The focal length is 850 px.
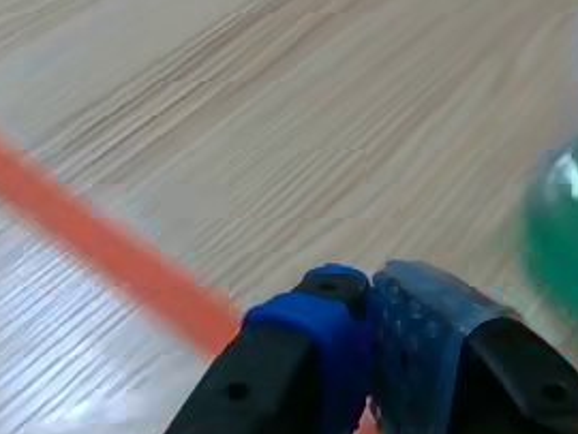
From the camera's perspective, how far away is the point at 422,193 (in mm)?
333

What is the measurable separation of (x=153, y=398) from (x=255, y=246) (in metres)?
0.071

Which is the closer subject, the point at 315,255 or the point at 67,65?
the point at 315,255

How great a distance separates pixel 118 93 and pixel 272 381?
0.938 ft

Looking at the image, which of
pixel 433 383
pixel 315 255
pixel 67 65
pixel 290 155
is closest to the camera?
pixel 433 383

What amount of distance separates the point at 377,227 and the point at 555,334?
0.248 ft

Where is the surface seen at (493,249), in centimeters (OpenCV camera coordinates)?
(7.7, 1.2, 31.6)

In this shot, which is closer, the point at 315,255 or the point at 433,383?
the point at 433,383

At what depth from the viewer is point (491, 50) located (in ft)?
1.324

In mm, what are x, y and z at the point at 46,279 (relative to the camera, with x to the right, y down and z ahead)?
(-83, 22, 289)

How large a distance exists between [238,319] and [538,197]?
0.112 meters

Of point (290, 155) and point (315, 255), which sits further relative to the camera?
point (290, 155)

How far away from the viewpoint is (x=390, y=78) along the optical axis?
1.248 feet

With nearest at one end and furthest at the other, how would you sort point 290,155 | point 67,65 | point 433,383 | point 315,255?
point 433,383 < point 315,255 < point 290,155 < point 67,65

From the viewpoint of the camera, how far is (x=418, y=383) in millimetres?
107

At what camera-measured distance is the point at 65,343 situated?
273 mm

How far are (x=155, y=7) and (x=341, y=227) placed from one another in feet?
0.513

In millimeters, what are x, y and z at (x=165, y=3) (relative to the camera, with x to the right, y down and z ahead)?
(-58, -101, 405)

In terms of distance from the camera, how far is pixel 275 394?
86 millimetres

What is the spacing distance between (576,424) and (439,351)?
0.93 inches

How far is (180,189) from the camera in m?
0.323

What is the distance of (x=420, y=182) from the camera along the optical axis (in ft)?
1.105

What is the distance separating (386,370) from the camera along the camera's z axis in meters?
0.116
